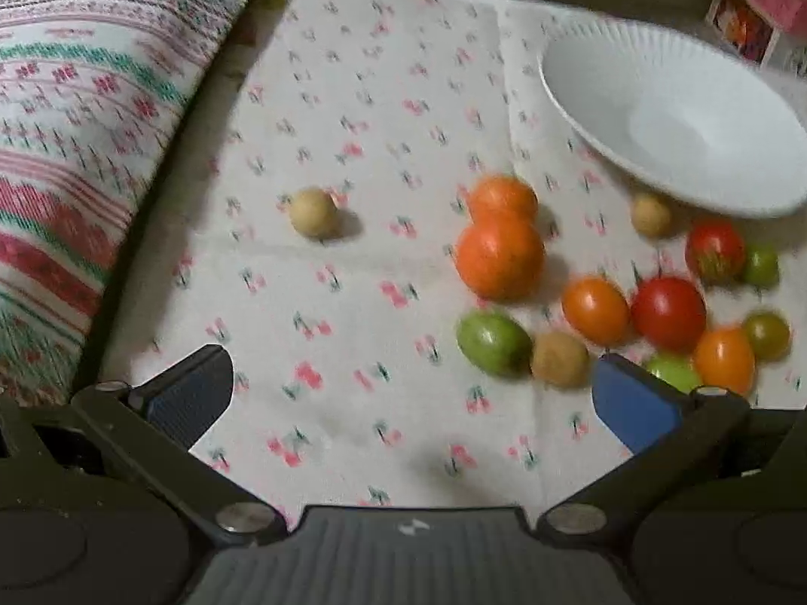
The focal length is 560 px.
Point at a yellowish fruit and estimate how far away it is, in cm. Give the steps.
Location: (314, 211)
Edges: (313, 187), (313, 239)
Apparent size = 239 - 187 = 52 px
Real size: about 2.7 cm
Depth = focal length * real size / apparent size = 560 * 2.7 / 52 = 29.1 cm
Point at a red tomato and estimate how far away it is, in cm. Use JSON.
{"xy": [665, 307], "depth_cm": 25.1}
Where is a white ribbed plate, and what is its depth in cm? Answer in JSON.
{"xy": [665, 105], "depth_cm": 40.0}
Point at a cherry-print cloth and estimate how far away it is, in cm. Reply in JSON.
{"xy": [385, 99], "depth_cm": 38.7}
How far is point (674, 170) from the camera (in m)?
0.349
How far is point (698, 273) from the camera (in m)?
0.289
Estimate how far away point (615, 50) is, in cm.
40.7
